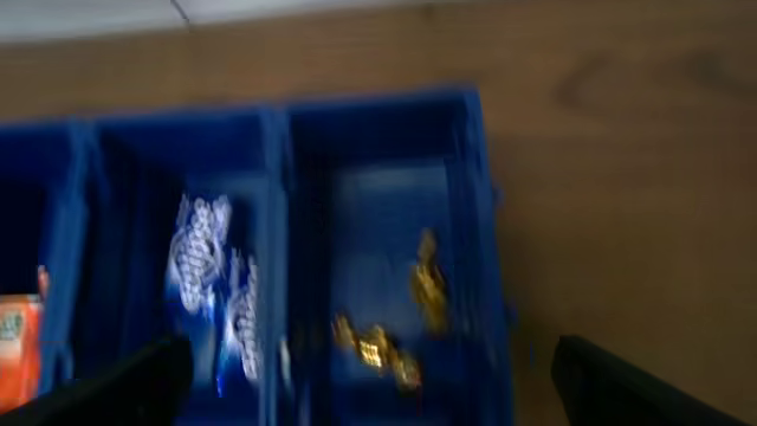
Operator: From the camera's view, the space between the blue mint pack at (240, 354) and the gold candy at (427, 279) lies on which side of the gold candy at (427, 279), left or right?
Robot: Left.
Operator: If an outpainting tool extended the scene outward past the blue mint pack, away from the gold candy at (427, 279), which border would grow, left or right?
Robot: Left.
